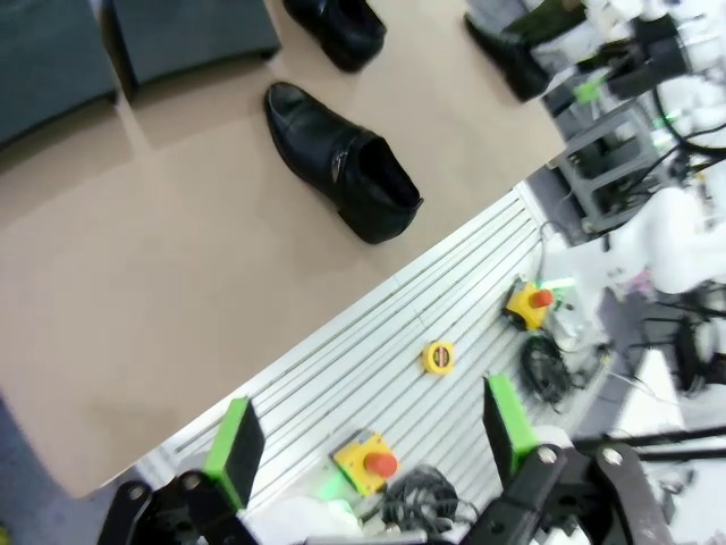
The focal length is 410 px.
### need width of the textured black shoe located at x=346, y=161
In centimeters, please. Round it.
10 centimeters

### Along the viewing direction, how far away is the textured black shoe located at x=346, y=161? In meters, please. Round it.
0.49 meters

